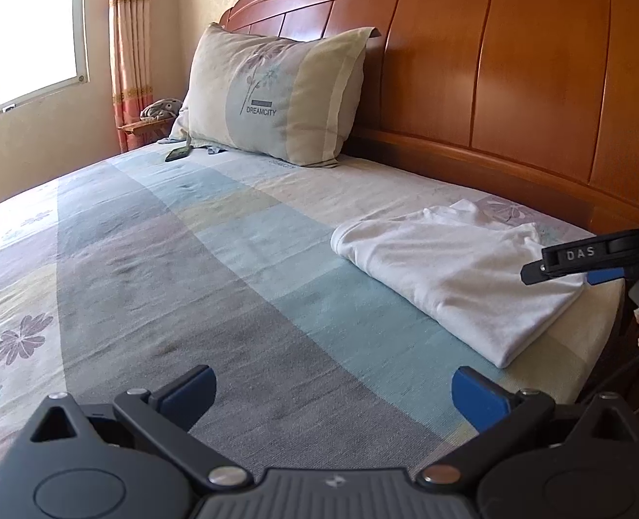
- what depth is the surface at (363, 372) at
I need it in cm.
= 30.0
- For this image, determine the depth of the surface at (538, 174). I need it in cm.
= 55.6
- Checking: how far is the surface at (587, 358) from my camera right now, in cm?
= 28.3
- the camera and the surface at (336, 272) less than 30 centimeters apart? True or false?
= False.
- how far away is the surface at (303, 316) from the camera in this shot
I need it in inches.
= 14.6
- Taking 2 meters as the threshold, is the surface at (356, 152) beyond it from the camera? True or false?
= False.
